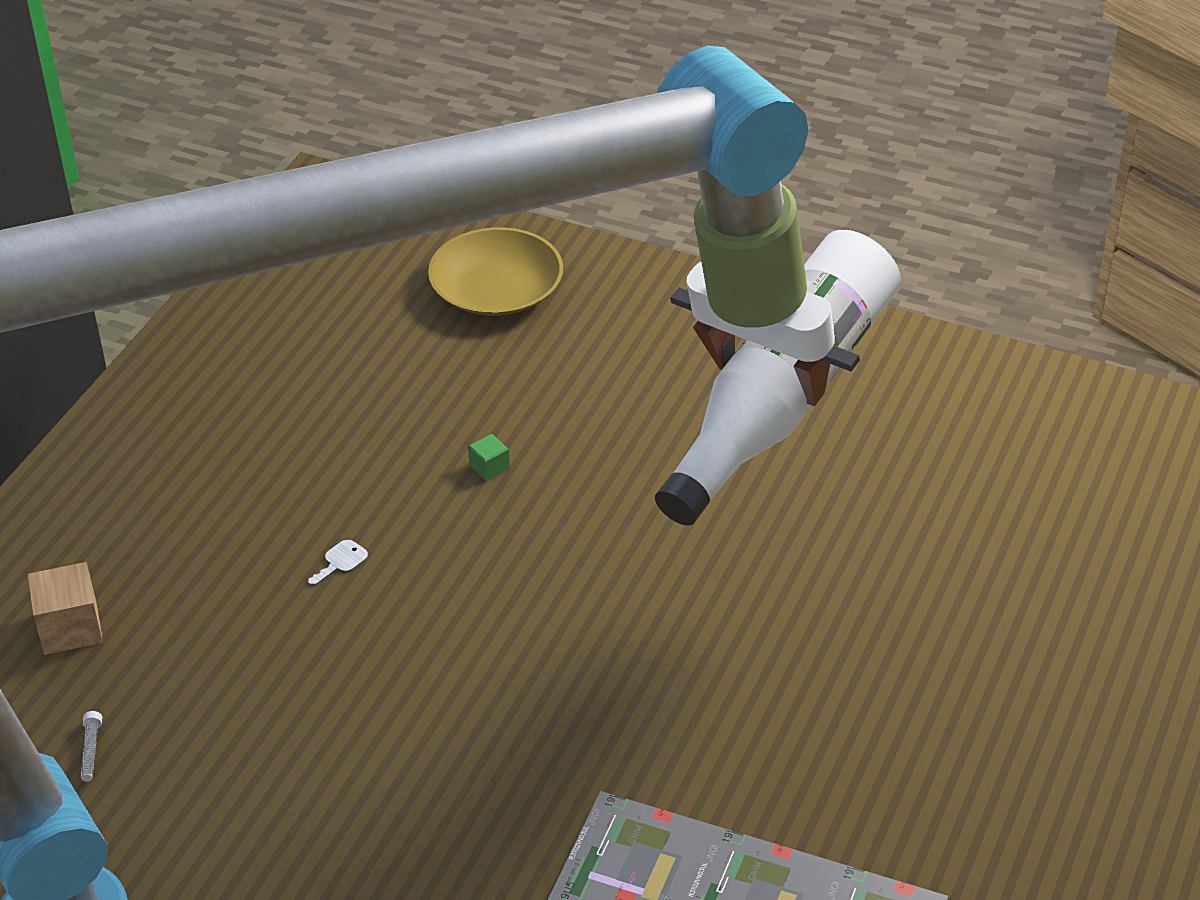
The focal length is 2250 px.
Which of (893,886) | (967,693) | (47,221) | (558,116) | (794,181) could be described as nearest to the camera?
(47,221)

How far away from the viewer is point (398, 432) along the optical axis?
1.718 m

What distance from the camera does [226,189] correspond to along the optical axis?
1111 mm

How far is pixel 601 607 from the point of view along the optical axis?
1.584m

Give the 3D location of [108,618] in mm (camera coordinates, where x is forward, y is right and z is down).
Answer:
(1582, -345, 118)

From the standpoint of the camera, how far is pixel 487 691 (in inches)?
60.21

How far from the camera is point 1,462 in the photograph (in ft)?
7.170

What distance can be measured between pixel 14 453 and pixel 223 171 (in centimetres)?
124.3

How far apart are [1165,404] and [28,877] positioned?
92.6 cm

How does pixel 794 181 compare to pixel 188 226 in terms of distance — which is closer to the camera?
pixel 188 226

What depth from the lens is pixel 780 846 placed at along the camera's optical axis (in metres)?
1.420

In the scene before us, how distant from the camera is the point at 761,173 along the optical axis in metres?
1.269

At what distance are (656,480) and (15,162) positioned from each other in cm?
75.7

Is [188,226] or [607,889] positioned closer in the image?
[188,226]

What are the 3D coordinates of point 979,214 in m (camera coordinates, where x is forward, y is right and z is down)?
(3.275, 0.552, -0.342)

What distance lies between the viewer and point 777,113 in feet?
4.090

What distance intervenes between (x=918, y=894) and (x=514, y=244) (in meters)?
0.700
